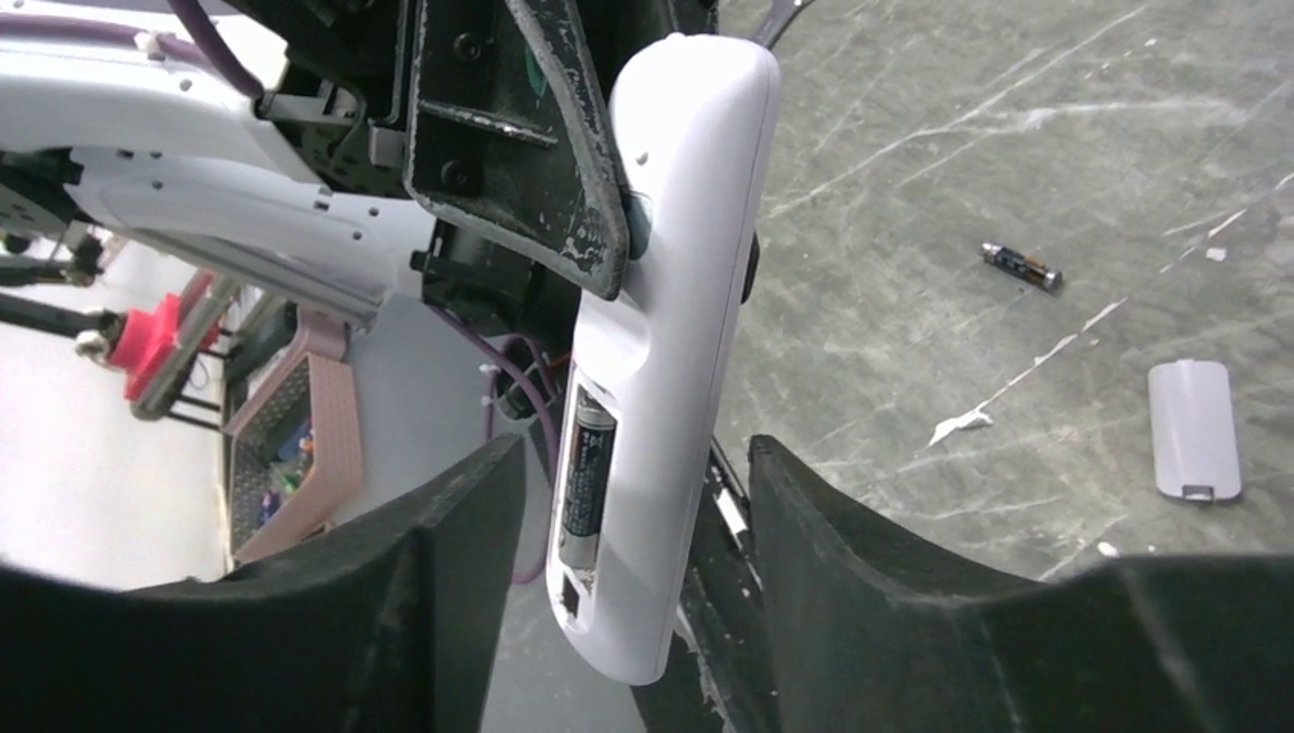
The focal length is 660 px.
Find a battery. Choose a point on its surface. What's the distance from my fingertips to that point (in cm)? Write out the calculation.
Where the fingertips would meet: at (633, 446), depth ≈ 14.9 cm
Battery: at (1004, 258), depth ≈ 34.6 cm
Forward = object depth - fingertip depth = 34.6 - 14.9 = 19.7 cm
Right of the fingertips ≈ 18.7 cm
Down from the fingertips ≈ -7.4 cm
Straight-line distance = √(forward² + right² + down²) = √(19.7² + 18.7² + (-7.4)²) = 28.2 cm
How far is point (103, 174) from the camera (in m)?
0.36
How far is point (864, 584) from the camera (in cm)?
6.6
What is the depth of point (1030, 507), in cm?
30.8
